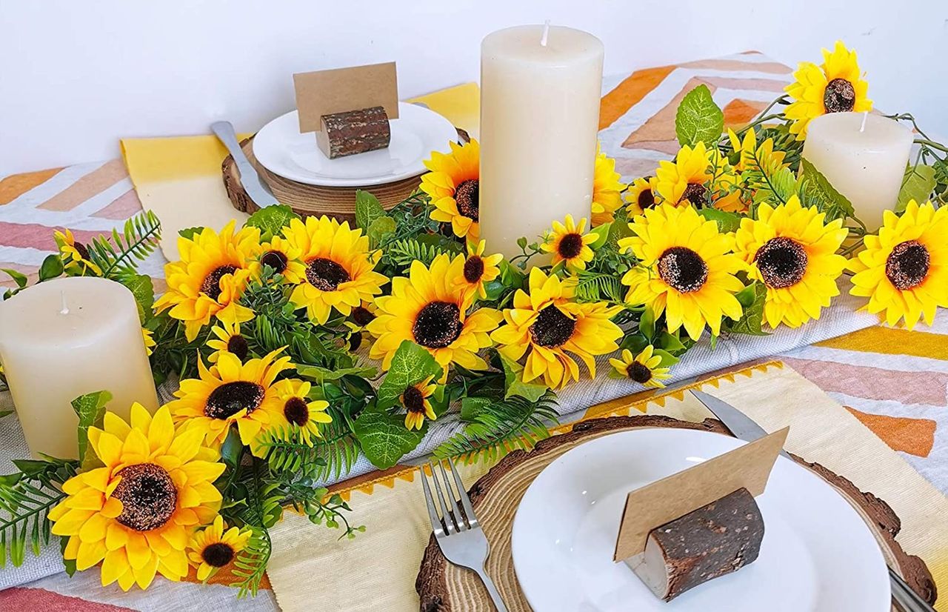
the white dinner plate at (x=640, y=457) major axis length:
19.8 cm
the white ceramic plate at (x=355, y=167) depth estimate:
112.7 cm
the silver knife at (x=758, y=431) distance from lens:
83.4 cm
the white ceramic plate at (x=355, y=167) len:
16.9 cm
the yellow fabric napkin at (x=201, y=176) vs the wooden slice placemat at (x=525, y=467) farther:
the yellow fabric napkin
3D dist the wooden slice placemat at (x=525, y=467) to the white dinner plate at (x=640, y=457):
7.0 cm
